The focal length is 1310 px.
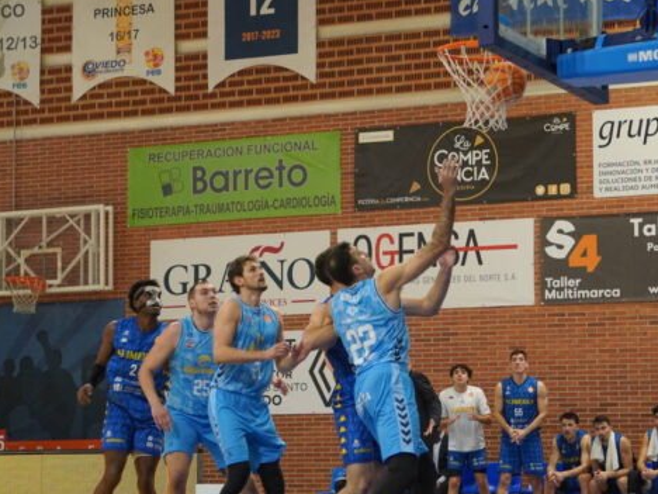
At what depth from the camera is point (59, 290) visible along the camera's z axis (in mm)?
19733

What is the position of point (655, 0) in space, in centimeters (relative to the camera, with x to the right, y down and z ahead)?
(275, -207, 1094)

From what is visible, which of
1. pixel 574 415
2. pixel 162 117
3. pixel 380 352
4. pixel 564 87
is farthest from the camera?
pixel 162 117

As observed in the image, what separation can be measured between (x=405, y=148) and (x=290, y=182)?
1820mm

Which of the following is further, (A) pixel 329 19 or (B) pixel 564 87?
(A) pixel 329 19

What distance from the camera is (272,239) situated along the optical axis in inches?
749

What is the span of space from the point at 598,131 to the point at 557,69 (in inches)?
279

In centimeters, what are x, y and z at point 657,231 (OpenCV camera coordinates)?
(423, -20, 1678)

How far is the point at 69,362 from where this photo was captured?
19767 millimetres

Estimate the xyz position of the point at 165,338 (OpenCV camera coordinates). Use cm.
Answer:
(-133, 74, 1074)

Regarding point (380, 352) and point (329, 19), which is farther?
point (329, 19)

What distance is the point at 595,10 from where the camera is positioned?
10744 millimetres

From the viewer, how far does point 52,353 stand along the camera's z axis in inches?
785

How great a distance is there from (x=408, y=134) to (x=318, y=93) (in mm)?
1571

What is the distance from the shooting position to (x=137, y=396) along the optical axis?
11.4 meters

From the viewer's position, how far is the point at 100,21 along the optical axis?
20408 millimetres

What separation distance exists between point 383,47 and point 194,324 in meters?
8.58

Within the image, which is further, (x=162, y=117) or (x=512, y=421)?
(x=162, y=117)

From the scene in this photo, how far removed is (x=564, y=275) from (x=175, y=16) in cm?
724

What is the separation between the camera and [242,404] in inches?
386

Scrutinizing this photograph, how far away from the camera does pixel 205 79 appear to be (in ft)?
64.8

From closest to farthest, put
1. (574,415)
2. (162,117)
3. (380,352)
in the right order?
(380,352) → (574,415) → (162,117)

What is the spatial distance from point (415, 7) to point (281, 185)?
3173mm
